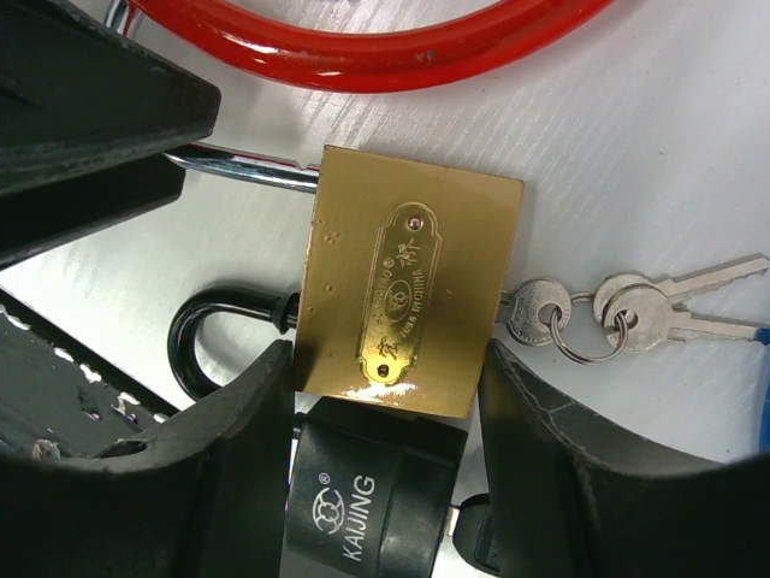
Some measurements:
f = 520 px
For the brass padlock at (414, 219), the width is 50 mm.
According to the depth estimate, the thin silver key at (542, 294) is 143 mm from the camera.
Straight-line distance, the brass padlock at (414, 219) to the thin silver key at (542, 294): 43 mm.
